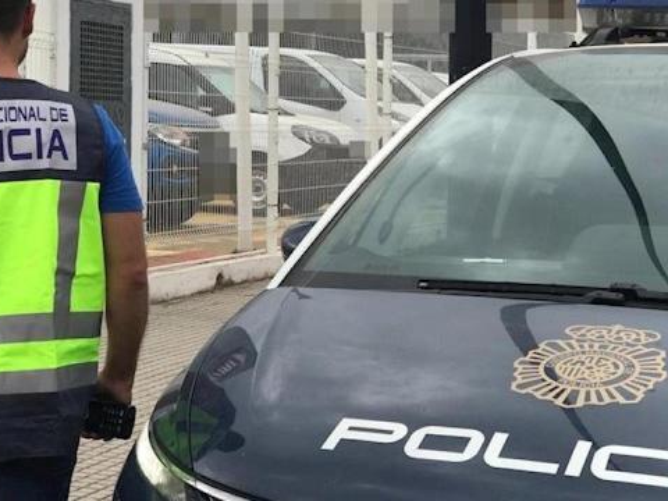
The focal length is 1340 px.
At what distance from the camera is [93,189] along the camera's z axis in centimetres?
274

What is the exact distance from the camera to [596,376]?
102 inches

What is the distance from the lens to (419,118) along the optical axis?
3.75 metres

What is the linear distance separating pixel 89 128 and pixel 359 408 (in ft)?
2.62

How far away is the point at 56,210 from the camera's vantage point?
2680 mm

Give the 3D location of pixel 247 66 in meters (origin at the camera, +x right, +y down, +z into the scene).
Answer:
(-0.70, -1.48, 10.80)

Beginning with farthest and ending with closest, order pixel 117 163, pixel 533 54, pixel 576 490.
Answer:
pixel 533 54
pixel 117 163
pixel 576 490

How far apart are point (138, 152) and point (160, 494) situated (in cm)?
713

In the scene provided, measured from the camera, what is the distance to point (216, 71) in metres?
10.5

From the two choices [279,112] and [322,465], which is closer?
[322,465]

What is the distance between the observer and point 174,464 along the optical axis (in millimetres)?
2621

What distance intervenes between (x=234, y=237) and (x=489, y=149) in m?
7.68

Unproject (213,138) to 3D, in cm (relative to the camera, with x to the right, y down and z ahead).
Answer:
(-95, -88, 1059)

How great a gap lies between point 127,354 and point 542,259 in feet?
3.31

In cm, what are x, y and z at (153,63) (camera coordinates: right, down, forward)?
(-134, -139, 998)

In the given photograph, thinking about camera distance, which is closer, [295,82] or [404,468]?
[404,468]

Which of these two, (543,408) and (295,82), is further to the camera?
(295,82)

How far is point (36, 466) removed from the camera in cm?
270

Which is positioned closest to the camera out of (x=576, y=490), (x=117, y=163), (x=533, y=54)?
(x=576, y=490)

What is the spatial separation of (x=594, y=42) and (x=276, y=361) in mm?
2516

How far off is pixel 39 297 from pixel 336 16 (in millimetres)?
8986

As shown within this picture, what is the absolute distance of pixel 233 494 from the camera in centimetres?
245

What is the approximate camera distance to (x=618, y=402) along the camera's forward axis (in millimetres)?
2497
